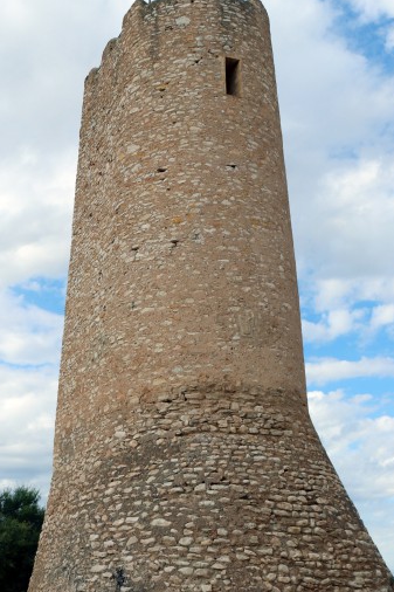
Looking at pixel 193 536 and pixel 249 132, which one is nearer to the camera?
pixel 193 536

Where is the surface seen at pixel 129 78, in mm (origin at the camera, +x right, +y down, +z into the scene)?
(-1368, -4373, 15146)

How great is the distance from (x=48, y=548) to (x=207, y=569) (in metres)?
3.83

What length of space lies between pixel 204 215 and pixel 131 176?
1876 mm

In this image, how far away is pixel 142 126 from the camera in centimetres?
1437

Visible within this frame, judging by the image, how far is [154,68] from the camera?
14656 millimetres

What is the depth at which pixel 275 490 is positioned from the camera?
11.4m

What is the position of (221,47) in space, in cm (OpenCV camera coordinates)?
(47, -479, 1457)

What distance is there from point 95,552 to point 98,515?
614 mm

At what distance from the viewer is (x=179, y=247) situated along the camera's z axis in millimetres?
13111

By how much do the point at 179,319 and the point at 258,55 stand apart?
590cm

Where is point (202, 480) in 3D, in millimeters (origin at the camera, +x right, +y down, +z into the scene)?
(85, 2746, 11255)

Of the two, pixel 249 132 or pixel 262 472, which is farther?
pixel 249 132

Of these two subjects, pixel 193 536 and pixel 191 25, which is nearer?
pixel 193 536

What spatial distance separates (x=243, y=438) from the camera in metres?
11.8

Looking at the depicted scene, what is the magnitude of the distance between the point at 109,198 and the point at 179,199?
1.98 meters

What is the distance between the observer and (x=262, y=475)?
11.5 meters

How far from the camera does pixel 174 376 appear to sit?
12284mm

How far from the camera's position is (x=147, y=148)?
14.1 m

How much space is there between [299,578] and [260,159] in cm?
738

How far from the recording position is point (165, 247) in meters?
13.2
